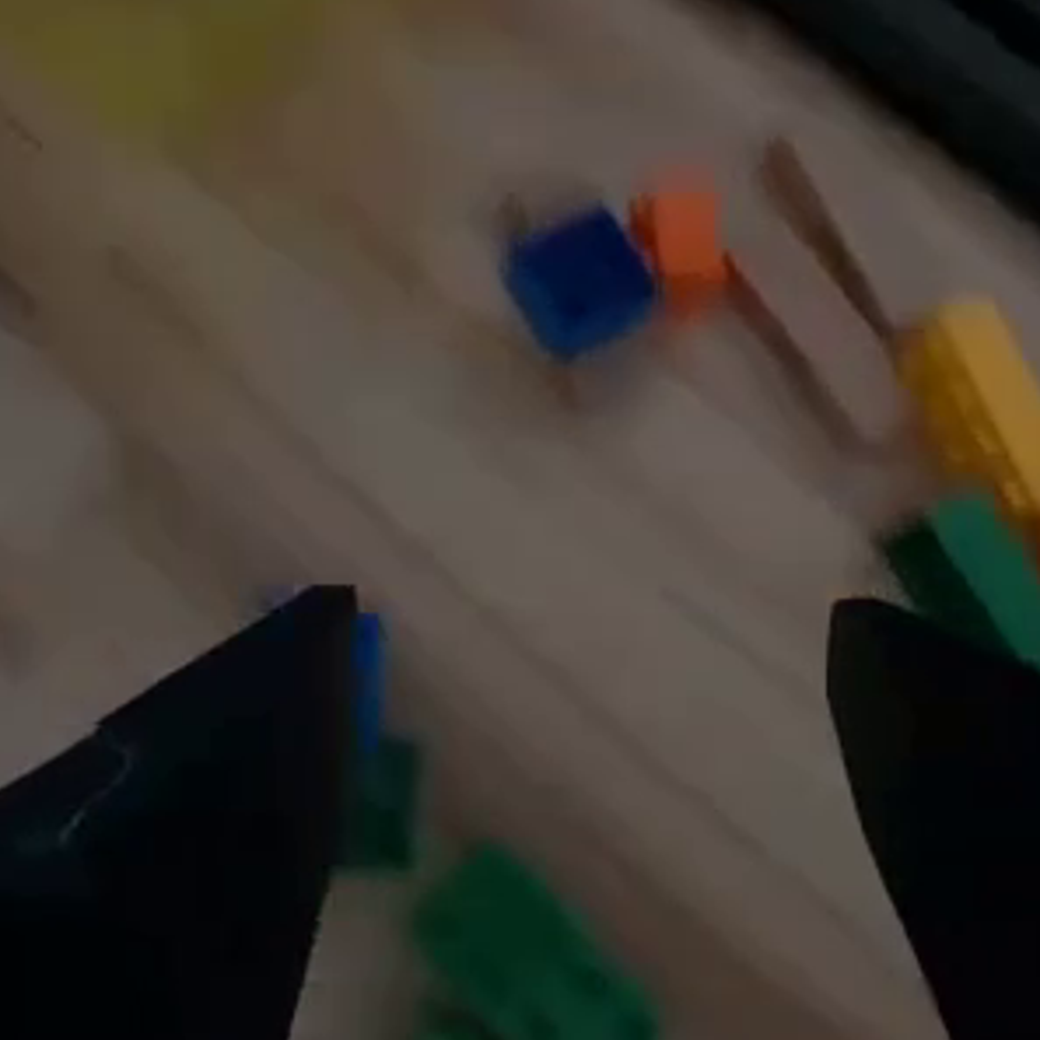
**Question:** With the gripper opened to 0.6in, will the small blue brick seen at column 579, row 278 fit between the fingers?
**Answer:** no

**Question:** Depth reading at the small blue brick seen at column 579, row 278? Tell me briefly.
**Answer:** The depth is 12in.

